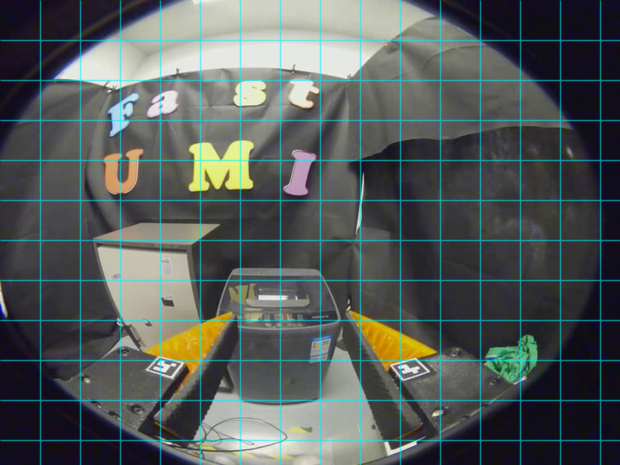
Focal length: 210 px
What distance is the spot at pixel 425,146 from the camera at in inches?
Around 26.9 inches
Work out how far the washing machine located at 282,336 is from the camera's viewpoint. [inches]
Around 21.3 inches
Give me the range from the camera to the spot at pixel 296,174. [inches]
Around 44.1 inches
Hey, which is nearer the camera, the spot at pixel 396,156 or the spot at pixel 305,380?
The spot at pixel 305,380
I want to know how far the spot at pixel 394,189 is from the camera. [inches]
Around 35.5 inches
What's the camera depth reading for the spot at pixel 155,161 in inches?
Around 33.6 inches
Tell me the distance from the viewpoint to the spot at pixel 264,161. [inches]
Around 41.4 inches
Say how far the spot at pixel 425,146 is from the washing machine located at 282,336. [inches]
Around 37.2 inches
